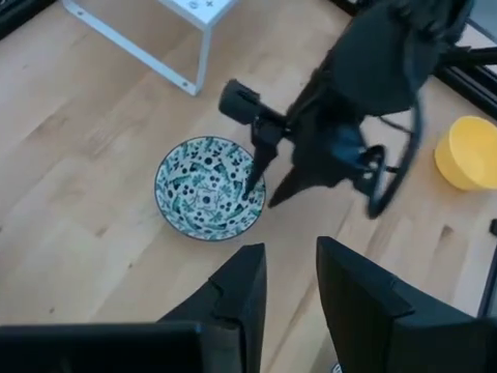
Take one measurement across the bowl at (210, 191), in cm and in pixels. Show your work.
Real span ~ 11.8 cm
Opposite edges: (185, 141), (231, 237)
Apparent span = sqrt((231 - 185)**2 + (237 - 141)**2) = 106 px
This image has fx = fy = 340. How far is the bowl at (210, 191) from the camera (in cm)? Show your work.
Distance from the camera = focal length * real span / apparent span = 340 * 11.8 / 106 = 37.8 cm
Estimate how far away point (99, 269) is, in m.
0.359
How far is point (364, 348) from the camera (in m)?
0.069
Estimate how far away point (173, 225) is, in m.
0.357
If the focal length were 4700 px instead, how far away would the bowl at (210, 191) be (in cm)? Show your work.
Distance from the camera = focal length * real span / apparent span = 4700 * 11.8 / 106 = 523.2 cm
